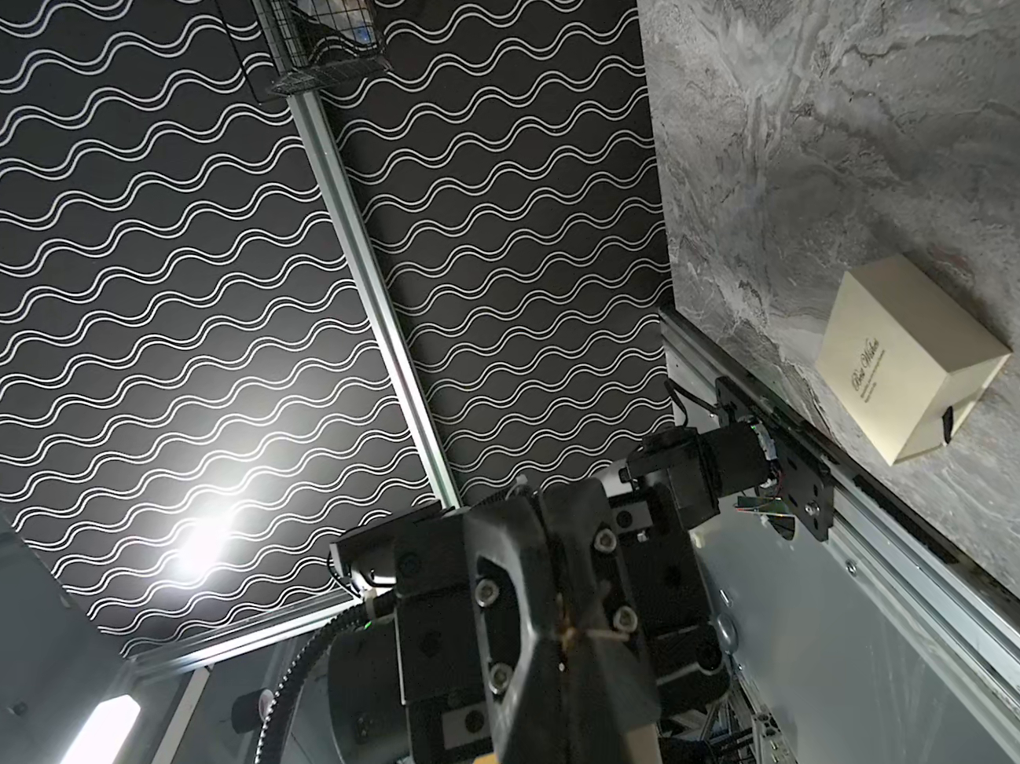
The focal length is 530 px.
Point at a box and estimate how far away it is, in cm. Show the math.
Position in the image: (910, 360)
Edge pixels: (849, 412), (950, 298)
Span in pixels = √((950 - 849)² + (412 - 298)²) = 152 px
Physical span ≈ 8.1 cm
Distance from the camera = focal length · physical span / span in pixels = 530 · 8.1 / 152 = 28.2 cm
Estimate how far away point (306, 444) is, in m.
0.747
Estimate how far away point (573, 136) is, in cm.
68.2
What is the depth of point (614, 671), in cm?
9.5
